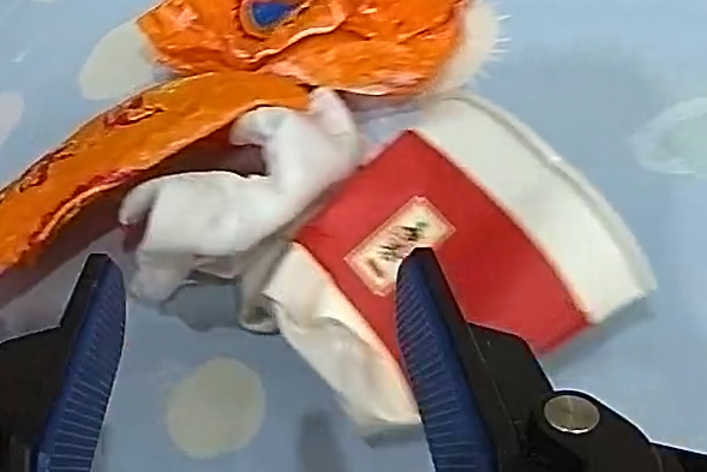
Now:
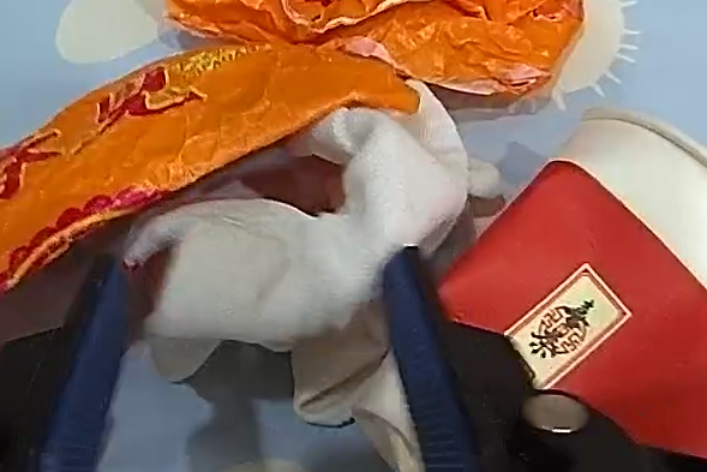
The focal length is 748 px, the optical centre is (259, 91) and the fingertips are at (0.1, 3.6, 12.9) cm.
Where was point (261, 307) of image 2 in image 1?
[210, 231]
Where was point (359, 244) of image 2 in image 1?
[275, 192]
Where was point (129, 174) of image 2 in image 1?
[115, 161]
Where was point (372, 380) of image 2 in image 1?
[271, 273]
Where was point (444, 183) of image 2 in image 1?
[335, 153]
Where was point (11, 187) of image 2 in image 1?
[42, 179]
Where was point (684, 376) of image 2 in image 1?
[487, 269]
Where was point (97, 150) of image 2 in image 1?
[96, 149]
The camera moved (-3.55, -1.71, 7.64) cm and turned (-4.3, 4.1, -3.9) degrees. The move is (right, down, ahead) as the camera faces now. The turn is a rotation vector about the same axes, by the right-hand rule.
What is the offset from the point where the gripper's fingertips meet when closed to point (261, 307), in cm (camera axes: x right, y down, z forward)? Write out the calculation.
In image 1: (210, 231)
Lens distortion: small
With the camera's turn undone = (210, 231) rotated by (4.3, -4.1, 3.9) degrees = (149, 169)
Parallax in y = 169 − 307 = -138 px
Pixels from centre = 169 − 91 = 78 px
Depth = (focal length × move down − pixels from centre × move ahead) / parallax = (748 × (-1.71) − 78 × 7.64) / (-138) = (-1279.08 − 595.92) / (-138) = -1875 / (-138) = 13.6 cm
Right of the camera ≈ 0.0 cm
Down from the camera ≈ 4.1 cm
From the fingertips = (right, down, depth) − fingertips = (0.0, 4.1, 13.6) − (0.1, 3.6, 12.9) = (-0.1, 0.5, 0.7) cm
Between the fingers? maybe
